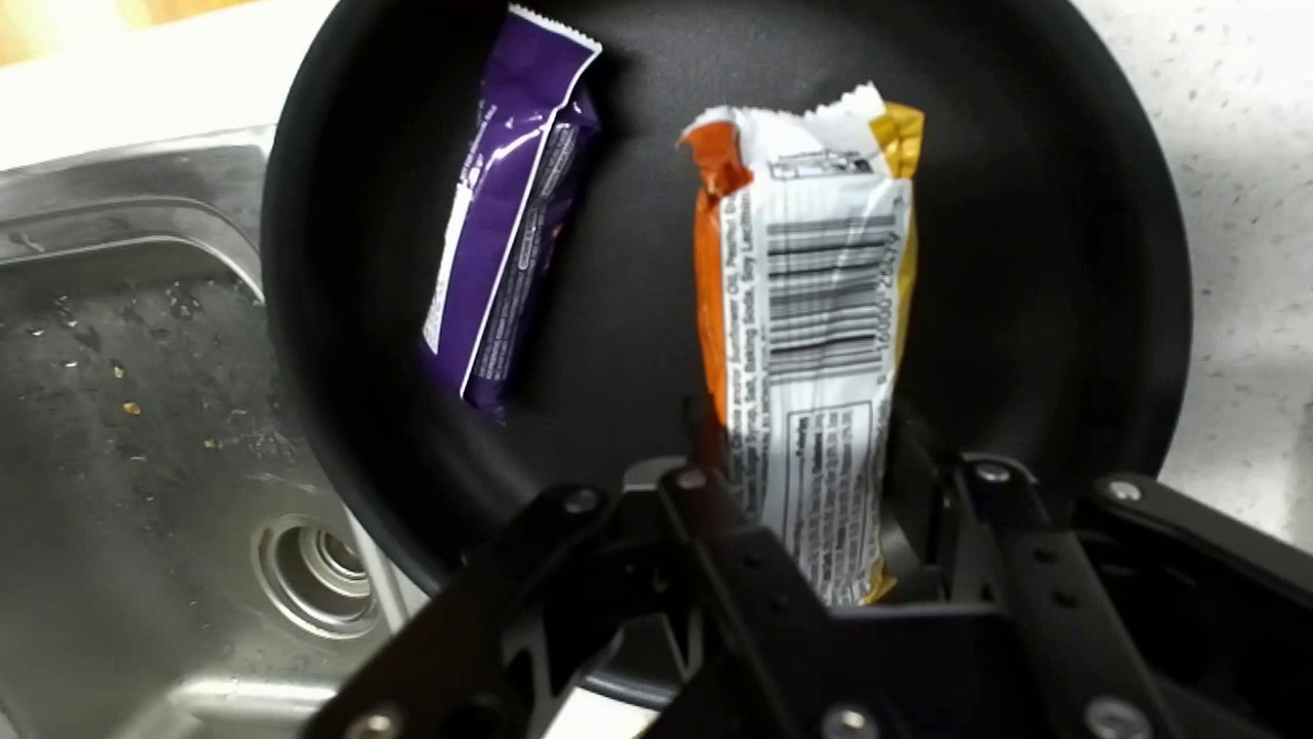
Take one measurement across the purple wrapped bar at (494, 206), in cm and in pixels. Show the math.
True size ≈ 3.8 cm
Edge pixels: (455, 194), (561, 229)
Apparent size = √((561 - 455)² + (229 - 194)²) = 112 px
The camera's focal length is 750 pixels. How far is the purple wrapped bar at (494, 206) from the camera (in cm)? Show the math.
Depth = focal length × true size / apparent size = 750 × 3.8 / 112 = 25.4 cm
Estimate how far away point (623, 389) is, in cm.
29.9
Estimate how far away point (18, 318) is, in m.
0.532
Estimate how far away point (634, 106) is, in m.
0.259
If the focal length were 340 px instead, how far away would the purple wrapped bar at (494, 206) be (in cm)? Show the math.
Depth = focal length × true size / apparent size = 340 × 3.8 / 112 = 11.5 cm
